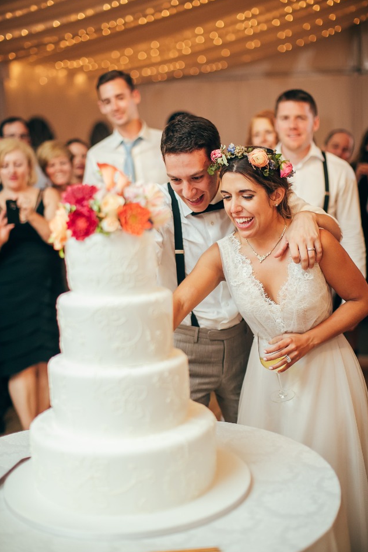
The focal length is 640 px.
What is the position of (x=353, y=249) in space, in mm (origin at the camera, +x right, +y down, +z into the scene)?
(1022, -162, 3858)

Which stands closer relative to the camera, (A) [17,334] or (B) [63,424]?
(B) [63,424]

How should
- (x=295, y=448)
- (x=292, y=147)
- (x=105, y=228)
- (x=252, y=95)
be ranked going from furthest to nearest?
(x=252, y=95), (x=292, y=147), (x=295, y=448), (x=105, y=228)

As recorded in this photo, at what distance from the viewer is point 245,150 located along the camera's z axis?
2.43 m

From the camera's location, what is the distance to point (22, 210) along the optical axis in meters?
4.27

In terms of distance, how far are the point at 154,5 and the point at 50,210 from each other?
108 inches

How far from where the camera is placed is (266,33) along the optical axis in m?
7.58

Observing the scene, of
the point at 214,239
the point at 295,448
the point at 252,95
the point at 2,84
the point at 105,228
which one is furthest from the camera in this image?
the point at 252,95

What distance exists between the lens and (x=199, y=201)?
8.76 feet

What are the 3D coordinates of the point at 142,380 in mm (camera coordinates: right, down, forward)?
(-115, 291, 1770)

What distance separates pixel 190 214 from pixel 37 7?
12.7 feet

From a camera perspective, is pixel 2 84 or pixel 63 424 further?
pixel 2 84

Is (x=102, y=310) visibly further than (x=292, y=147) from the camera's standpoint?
No

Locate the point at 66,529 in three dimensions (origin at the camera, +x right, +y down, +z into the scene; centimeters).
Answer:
(-31, 66, 167)

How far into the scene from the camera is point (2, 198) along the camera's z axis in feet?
14.1

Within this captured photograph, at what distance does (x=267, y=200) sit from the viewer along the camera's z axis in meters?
2.44

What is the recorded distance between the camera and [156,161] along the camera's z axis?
468cm

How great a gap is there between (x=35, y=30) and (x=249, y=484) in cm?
552

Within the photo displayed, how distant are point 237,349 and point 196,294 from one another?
22.4 inches

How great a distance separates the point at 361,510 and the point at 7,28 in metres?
5.55

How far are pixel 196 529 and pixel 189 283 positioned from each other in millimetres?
1046

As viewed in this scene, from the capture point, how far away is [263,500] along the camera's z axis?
1.81 meters

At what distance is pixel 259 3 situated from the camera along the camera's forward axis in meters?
6.45
